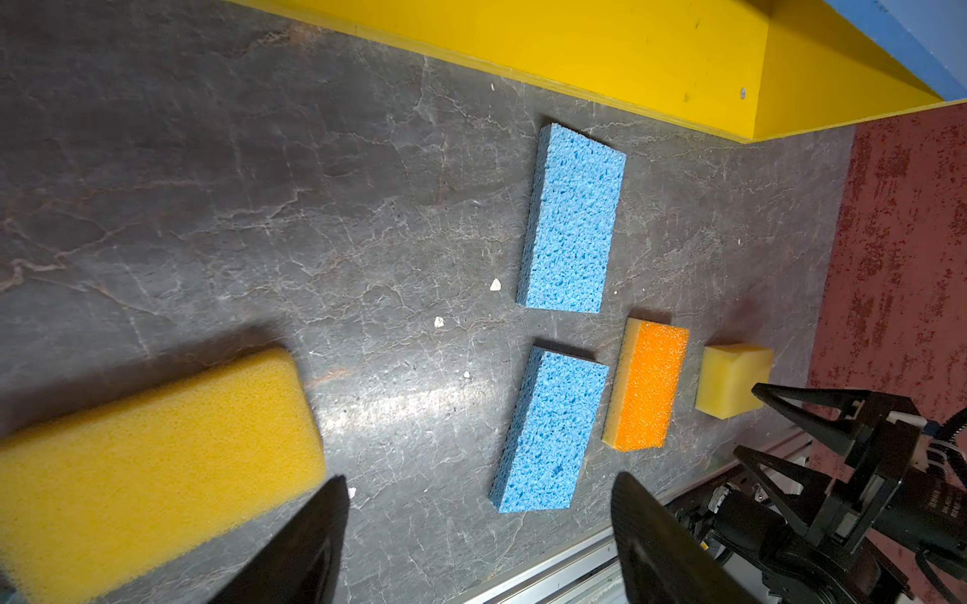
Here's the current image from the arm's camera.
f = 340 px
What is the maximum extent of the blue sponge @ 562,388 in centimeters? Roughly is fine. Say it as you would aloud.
Twelve centimetres.
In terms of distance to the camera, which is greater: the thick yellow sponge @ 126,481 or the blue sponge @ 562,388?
The blue sponge.
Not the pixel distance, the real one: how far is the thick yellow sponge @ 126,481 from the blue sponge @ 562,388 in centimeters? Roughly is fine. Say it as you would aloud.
Twenty-five centimetres.
